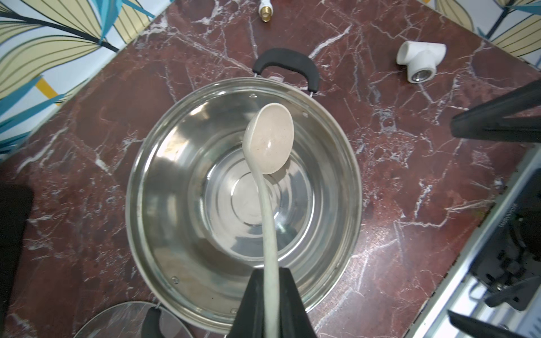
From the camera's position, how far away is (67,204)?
34.5 centimetres

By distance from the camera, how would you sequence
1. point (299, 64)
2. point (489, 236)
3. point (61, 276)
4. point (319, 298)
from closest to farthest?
point (319, 298) → point (299, 64) → point (489, 236) → point (61, 276)

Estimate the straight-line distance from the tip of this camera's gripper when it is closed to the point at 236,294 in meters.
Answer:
0.163

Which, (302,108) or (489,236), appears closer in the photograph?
(302,108)

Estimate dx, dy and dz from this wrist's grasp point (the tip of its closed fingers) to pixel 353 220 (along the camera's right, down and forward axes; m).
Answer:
(0.088, 0.001, 0.105)

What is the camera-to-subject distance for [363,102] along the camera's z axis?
0.346 m

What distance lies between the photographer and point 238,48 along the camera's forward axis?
0.388 m

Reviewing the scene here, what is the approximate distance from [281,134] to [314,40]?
0.240 m

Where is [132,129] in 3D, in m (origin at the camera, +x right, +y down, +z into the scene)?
(-0.266, -0.070, 0.366)

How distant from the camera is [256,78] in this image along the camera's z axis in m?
0.231

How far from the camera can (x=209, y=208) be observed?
320 mm

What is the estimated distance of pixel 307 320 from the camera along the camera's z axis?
0.210ft

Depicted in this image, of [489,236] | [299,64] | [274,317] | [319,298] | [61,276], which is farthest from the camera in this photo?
[61,276]

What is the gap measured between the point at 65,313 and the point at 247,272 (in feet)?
1.029

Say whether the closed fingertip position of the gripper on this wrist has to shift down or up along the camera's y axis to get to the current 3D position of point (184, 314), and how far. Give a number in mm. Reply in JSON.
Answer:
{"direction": "down", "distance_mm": 84}

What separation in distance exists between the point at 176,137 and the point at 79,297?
31.1cm

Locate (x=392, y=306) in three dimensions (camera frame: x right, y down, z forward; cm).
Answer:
(18.0, 19.1, 27.9)

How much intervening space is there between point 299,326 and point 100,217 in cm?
41.6

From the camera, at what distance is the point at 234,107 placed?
25.9cm

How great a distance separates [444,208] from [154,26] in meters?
0.645

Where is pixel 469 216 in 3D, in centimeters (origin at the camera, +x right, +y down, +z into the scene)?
(31.2, 7.0, 29.5)

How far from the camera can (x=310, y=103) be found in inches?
8.88

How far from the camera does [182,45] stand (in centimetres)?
39.8

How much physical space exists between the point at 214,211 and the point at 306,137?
18.8cm

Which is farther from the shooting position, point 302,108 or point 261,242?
point 261,242

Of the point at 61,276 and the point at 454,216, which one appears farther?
the point at 61,276

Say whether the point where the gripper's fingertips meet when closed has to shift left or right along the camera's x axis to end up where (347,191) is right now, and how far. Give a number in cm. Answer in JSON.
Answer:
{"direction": "right", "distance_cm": 8.8}
